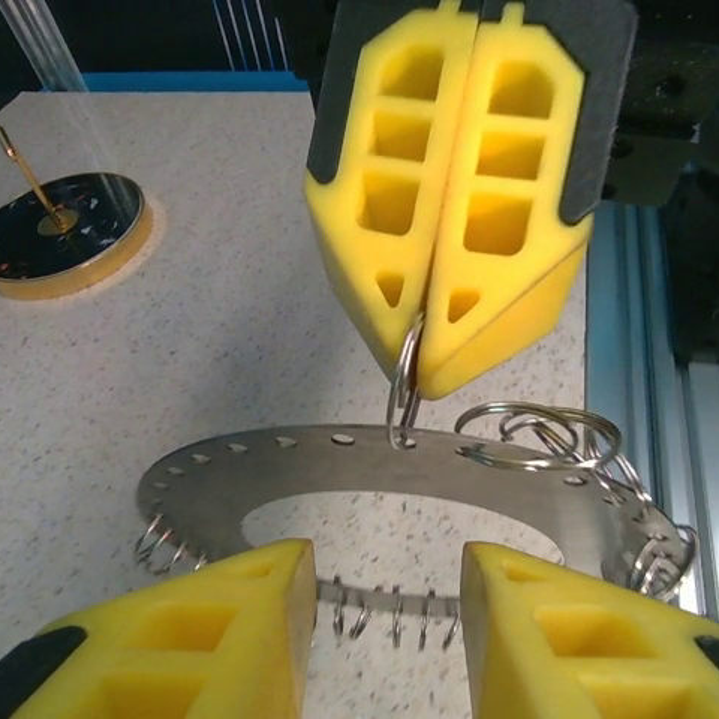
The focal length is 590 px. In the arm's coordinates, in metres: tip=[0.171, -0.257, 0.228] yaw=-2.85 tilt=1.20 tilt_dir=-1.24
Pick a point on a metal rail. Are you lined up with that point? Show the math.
Metal rail: pixel (679, 376)
Where the gripper would land, going straight down: below the image
Offset right in the image ~ 0.166 m
Offset up in the image ~ 0.203 m
Image right, in the arm's axes = (cos(yaw), sin(yaw)) = (cos(-2.85), sin(-2.85)) = (-0.958, -0.287)
Image up, in the arm's axes = (-sin(yaw), cos(yaw)) = (0.287, -0.958)
Move = offset right * image right + offset up * image up = 0.166 * (-0.958, -0.287) + 0.203 * (0.287, -0.958) = (-0.101, -0.242) m
Target = tip + move = (0.171, -0.257) + (-0.101, -0.242) = (0.070, -0.499) m
Distance to move = sqrt((-0.101)**2 + (-0.242)**2) = 0.262 m
Lined up (within 0.02 m)? 0.262 >= 0.02, so no
